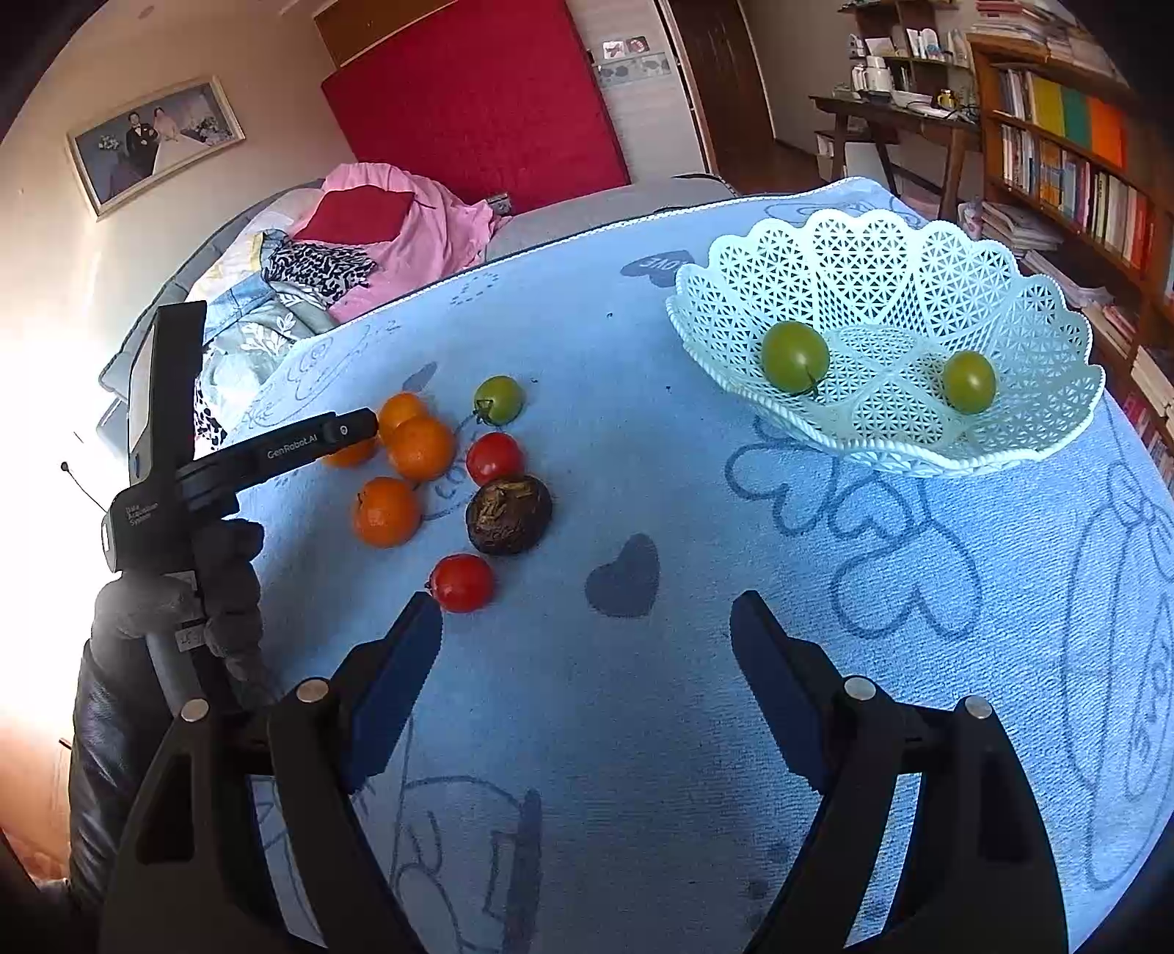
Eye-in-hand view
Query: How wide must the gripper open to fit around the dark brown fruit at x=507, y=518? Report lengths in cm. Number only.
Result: 3.9
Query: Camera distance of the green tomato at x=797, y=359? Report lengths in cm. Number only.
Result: 18.3
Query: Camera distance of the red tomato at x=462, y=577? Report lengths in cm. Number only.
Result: 17.9
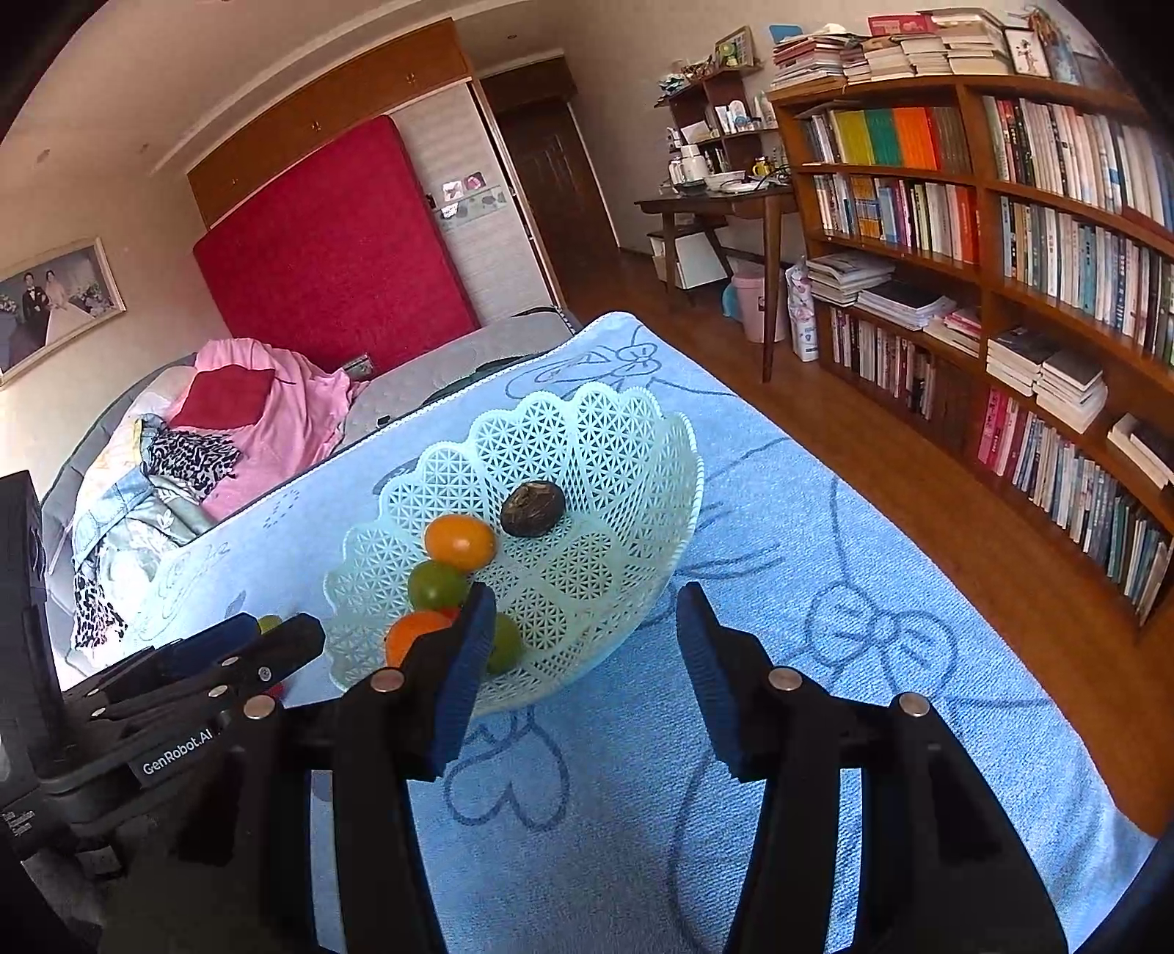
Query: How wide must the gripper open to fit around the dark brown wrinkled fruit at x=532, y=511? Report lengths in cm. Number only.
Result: 3.8
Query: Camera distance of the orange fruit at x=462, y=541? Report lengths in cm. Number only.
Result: 25.2
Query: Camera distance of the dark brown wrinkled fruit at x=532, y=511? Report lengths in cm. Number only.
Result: 25.8
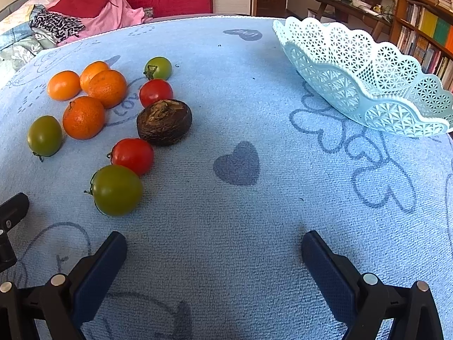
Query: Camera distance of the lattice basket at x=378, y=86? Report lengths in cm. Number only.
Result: 19.3
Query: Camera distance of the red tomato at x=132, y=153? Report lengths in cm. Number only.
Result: 12.5
